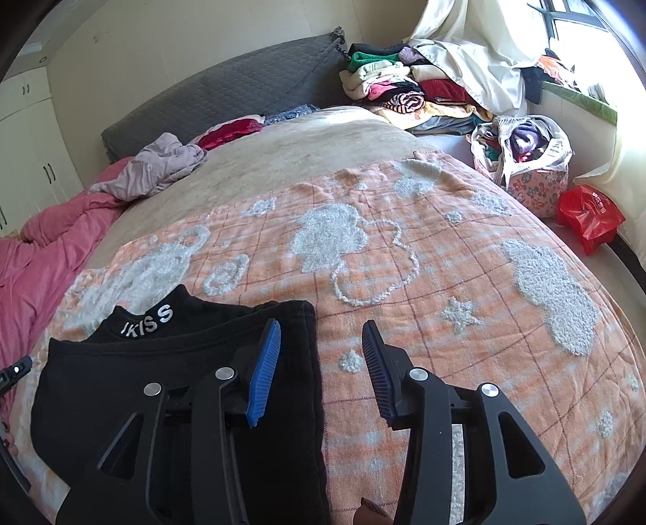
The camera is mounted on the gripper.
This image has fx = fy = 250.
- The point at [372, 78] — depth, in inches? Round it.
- 42 inches
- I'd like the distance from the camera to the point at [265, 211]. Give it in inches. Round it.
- 16 inches
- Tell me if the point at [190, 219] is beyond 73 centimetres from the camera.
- Nope
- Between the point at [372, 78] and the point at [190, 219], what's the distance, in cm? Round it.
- 124 centimetres
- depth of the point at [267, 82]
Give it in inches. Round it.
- 54 inches
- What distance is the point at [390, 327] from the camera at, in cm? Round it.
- 18 centimetres
